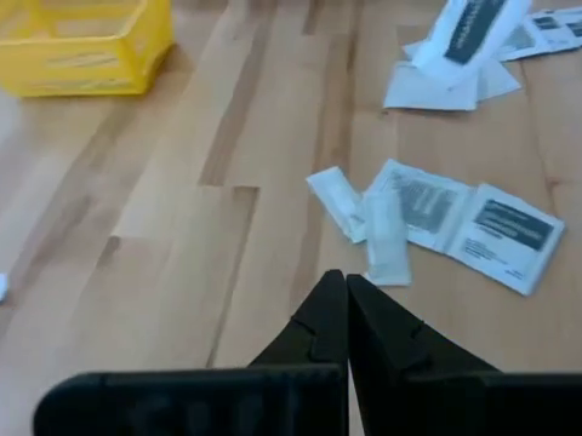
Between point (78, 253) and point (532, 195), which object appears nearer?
point (532, 195)

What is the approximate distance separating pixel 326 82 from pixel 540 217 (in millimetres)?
184

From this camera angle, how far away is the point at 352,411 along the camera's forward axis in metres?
0.17

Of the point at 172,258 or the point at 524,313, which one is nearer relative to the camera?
the point at 524,313

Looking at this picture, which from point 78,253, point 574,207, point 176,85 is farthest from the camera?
point 176,85

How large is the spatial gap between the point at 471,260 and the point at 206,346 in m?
0.14

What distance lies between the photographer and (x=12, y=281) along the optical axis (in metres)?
0.24

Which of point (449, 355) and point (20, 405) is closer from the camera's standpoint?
point (449, 355)

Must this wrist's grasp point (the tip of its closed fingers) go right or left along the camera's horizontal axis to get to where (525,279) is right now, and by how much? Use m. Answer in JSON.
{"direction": "right", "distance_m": 0.102}

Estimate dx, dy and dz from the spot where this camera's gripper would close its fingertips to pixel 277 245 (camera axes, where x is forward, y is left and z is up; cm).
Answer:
(11.8, 2.4, 0.4)

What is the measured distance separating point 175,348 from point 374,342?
0.496 ft

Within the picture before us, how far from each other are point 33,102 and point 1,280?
18.3 centimetres

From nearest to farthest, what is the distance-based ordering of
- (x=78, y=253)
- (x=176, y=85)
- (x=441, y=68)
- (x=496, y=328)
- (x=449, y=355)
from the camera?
(x=449, y=355), (x=496, y=328), (x=78, y=253), (x=441, y=68), (x=176, y=85)

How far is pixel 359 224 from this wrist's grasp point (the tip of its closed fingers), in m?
0.12

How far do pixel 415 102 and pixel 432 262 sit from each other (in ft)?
0.43

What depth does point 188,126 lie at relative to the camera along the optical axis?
30.1 centimetres

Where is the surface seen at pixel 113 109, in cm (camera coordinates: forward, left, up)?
(32.7, 14.4, 8.8)

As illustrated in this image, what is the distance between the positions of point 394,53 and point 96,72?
0.24 m

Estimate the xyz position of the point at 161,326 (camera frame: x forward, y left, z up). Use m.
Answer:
(0.207, 0.067, -0.056)

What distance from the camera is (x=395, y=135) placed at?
0.27 meters

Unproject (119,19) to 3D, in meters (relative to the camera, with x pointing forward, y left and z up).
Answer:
(0.382, 0.163, 0.189)

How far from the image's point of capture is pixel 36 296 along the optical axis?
0.23 m

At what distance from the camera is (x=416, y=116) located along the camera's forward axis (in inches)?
10.77

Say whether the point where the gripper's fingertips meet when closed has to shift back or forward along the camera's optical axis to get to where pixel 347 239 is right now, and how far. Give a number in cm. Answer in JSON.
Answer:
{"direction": "forward", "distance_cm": 11.3}

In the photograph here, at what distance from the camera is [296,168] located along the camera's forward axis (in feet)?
0.85

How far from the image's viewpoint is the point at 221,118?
0.991ft

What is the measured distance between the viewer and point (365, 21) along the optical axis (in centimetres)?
35.8
